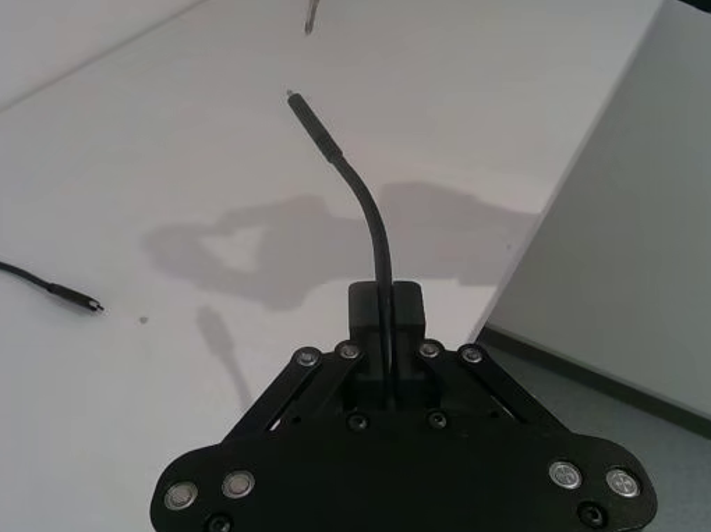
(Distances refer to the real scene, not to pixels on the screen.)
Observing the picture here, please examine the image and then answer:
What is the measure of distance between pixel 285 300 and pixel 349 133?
191mm

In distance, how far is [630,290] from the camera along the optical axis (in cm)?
85.5

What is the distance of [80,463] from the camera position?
27.9cm

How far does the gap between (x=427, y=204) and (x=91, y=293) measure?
9.31 inches

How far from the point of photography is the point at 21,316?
36.3 centimetres

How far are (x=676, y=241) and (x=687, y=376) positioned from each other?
266 millimetres

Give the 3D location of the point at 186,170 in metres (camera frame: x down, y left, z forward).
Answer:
(-0.080, 0.141, 0.460)

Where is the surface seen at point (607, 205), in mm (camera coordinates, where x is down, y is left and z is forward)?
(-89, -369, 794)

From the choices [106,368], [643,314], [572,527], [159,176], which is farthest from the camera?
[643,314]

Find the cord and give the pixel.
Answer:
[365,206]

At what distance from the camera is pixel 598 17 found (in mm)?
575

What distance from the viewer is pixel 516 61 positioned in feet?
1.738

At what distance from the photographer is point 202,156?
1.545 ft

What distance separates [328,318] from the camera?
1.072 feet

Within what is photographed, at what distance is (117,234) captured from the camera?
1.341ft

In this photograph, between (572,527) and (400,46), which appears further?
(400,46)

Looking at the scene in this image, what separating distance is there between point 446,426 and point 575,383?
3.438 ft

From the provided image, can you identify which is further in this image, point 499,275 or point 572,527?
point 499,275
